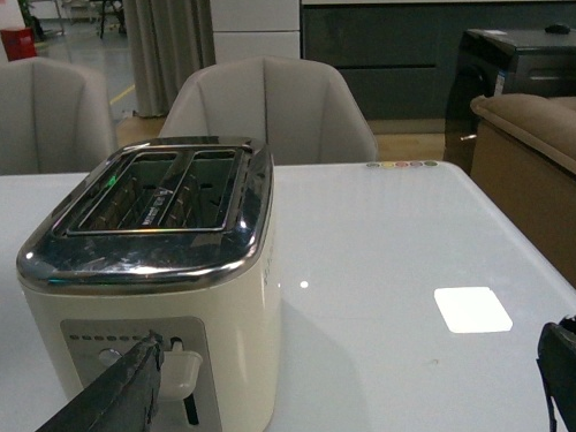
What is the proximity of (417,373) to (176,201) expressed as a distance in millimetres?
272

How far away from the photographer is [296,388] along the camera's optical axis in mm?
413

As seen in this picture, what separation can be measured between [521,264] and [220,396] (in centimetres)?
45.0

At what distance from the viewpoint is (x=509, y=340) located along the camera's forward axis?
45.9 cm

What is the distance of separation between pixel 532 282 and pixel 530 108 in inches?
41.96

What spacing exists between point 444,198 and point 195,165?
0.471 m

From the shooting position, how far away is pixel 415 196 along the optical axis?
0.753m

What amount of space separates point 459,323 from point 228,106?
0.722 metres

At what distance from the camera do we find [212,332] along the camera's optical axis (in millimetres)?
268

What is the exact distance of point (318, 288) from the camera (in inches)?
21.45

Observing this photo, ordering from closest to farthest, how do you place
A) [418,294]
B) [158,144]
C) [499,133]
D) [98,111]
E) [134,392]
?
[134,392] → [158,144] → [418,294] → [98,111] → [499,133]

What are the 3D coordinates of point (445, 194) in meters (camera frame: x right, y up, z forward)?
(0.261, 0.036, 0.759)

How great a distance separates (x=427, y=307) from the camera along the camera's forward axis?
20.09 inches

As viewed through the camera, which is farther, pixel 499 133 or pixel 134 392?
pixel 499 133

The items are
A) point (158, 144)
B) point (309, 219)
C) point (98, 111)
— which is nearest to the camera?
point (158, 144)

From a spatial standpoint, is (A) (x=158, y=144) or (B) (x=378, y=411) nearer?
(B) (x=378, y=411)

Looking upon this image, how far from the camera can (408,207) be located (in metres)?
0.722

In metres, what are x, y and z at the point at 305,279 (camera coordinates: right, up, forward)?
(0.022, -0.078, 0.562)

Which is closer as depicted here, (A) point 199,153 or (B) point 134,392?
(B) point 134,392

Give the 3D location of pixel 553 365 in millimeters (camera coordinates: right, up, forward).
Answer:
(55, -31, 93)

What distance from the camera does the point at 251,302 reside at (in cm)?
28.4

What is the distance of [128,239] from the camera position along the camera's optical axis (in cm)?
27.9

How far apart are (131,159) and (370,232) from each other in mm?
362
